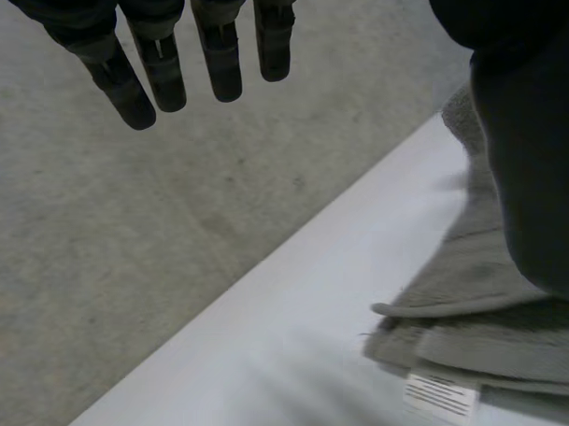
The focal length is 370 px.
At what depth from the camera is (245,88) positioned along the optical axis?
0.678 metres

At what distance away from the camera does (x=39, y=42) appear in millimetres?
535

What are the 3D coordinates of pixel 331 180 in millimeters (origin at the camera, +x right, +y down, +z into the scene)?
(95, -65, 749)

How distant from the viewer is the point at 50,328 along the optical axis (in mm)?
515

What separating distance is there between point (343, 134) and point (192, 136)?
0.317 m

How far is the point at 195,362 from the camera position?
449 millimetres

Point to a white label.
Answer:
(440, 397)

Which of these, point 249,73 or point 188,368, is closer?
point 188,368

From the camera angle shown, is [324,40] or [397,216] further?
[324,40]

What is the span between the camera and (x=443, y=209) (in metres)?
0.415

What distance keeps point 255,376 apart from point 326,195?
0.454 meters

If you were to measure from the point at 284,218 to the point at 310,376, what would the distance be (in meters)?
0.419

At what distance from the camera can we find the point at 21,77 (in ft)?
1.712

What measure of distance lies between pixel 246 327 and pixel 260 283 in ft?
0.388

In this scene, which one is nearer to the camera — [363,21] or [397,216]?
[397,216]

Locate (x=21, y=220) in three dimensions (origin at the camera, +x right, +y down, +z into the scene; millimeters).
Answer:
(-368, 11, 509)

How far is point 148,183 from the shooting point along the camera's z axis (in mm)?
589

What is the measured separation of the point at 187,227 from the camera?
0.613 metres
